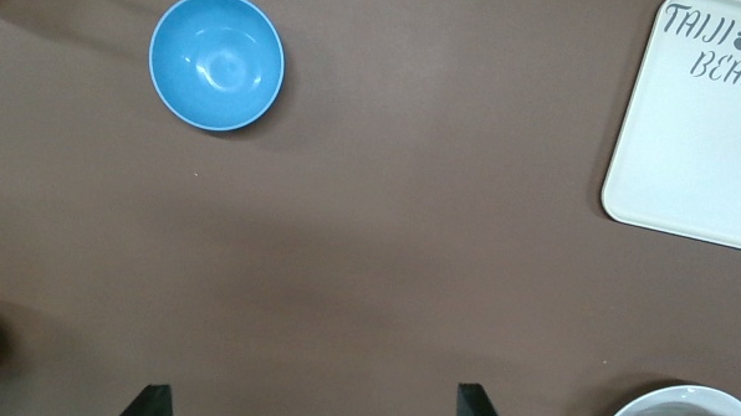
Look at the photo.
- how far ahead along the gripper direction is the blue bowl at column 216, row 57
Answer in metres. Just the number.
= 0.368
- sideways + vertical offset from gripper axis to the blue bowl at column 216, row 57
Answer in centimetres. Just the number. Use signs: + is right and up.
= [-13.0, 19.6]
